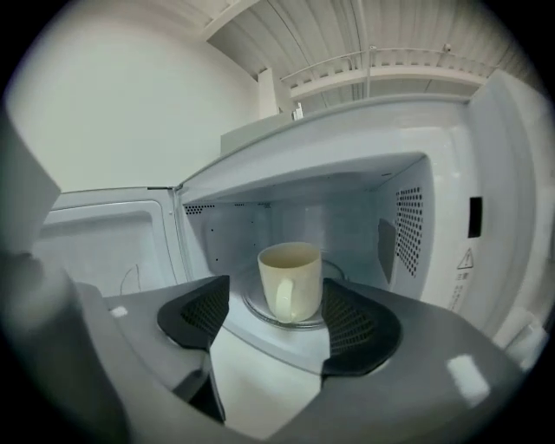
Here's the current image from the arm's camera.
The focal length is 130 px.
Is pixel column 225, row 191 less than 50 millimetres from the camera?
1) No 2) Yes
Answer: 1
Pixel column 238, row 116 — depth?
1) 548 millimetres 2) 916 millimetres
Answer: 2
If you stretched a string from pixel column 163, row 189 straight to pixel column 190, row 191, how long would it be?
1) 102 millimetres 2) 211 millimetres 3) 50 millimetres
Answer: 3
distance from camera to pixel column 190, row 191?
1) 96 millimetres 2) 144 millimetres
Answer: 2
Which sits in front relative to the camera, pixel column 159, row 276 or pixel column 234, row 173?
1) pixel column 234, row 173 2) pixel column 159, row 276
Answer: 1
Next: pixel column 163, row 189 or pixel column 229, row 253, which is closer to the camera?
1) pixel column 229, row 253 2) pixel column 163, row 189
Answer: 2
